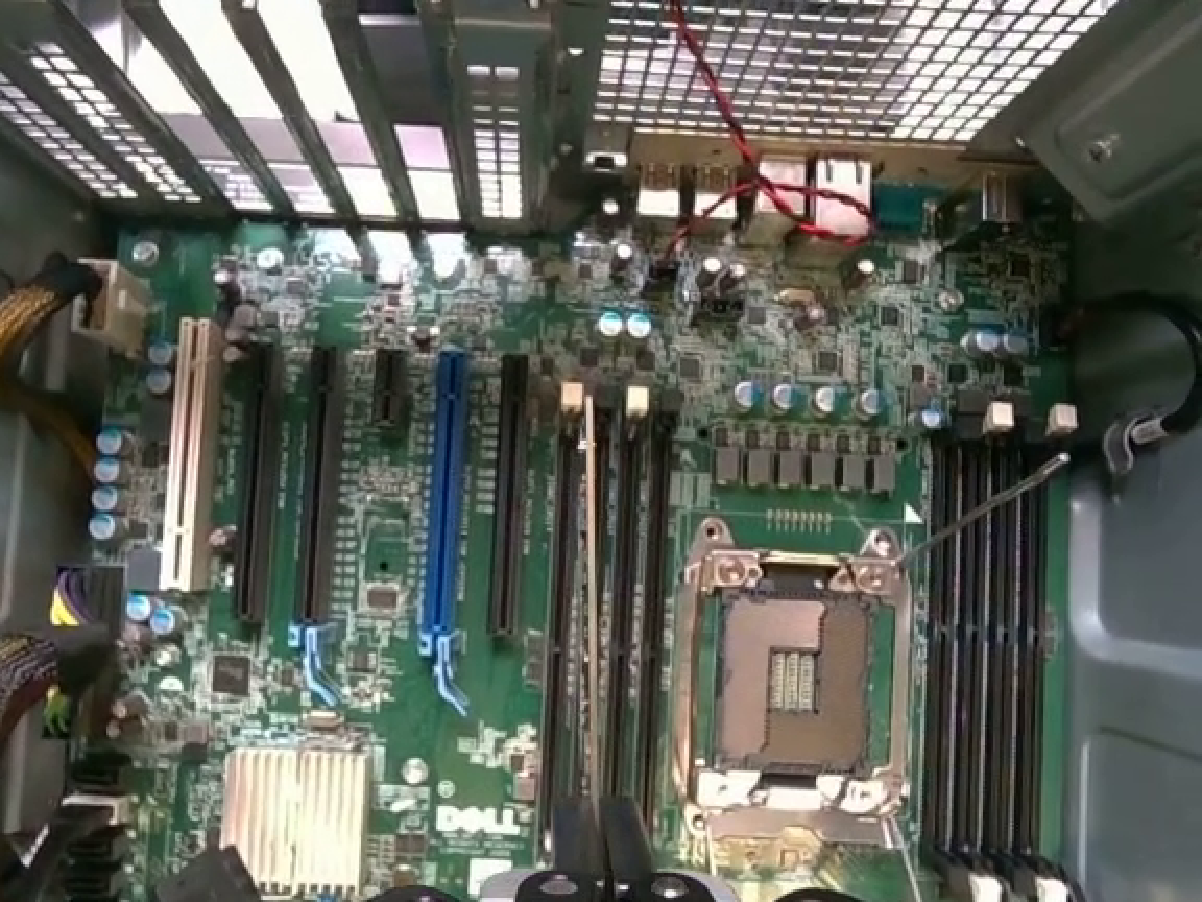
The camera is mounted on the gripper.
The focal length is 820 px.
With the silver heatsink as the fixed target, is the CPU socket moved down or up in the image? down
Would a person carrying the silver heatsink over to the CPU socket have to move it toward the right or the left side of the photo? right
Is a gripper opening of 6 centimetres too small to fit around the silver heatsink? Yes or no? no
